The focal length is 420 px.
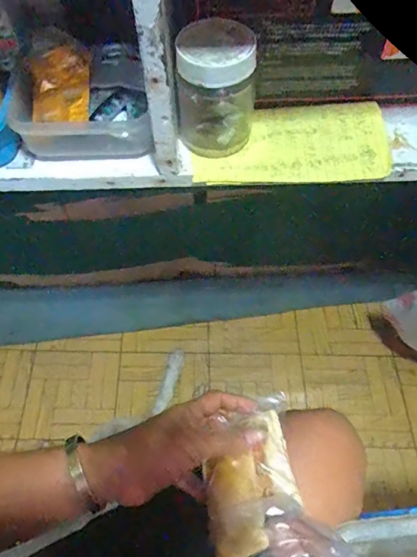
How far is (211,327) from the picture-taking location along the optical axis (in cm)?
104.5

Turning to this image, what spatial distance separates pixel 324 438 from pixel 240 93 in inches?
13.65

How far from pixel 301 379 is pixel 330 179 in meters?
0.659

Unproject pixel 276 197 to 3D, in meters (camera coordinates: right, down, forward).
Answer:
(0.167, -0.201, 1.035)

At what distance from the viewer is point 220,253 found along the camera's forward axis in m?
1.077

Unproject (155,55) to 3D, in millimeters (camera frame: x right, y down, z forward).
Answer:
(-40, -165, 312)

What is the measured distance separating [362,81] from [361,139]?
0.063 meters

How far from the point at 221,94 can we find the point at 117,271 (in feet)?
2.462

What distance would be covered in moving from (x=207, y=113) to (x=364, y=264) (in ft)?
2.551

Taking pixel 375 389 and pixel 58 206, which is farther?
pixel 375 389

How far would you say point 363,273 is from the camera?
41.59 inches

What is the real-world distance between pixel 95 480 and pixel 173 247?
79.3 centimetres

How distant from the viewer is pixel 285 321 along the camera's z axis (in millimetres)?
1037

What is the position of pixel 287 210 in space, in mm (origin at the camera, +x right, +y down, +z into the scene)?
(197, -170, 1045)

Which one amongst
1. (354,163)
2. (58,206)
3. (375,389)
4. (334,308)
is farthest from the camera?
(334,308)

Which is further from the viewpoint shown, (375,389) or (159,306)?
(159,306)

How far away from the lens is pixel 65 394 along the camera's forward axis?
37.94 inches

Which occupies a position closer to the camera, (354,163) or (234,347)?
(354,163)

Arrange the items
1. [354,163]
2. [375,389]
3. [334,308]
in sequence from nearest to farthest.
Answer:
1. [354,163]
2. [375,389]
3. [334,308]

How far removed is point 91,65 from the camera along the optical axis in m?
0.422

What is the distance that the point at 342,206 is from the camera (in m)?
1.028

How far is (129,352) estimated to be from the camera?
3.332 ft

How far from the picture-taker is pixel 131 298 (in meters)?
1.117
